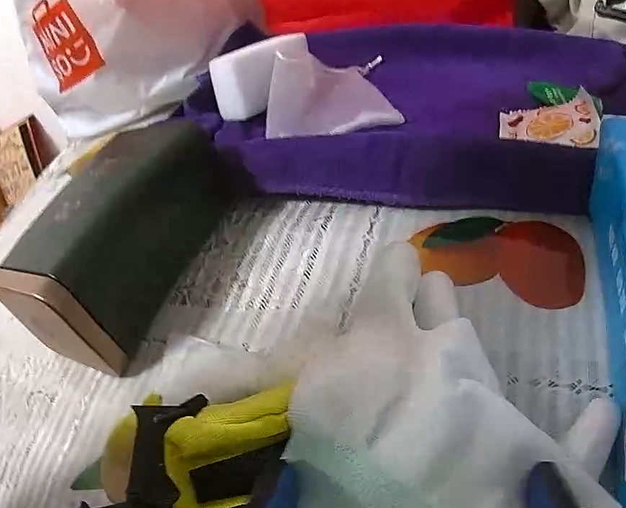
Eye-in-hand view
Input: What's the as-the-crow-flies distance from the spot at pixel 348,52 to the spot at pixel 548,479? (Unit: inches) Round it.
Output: About 15 in.
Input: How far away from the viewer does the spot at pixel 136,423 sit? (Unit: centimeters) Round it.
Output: About 17 cm.
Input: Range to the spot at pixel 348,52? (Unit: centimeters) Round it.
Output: About 37 cm.
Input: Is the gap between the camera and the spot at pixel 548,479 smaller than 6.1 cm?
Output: No.
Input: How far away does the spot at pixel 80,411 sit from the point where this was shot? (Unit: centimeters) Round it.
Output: About 19 cm.
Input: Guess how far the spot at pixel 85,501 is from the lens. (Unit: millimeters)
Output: About 153 mm.
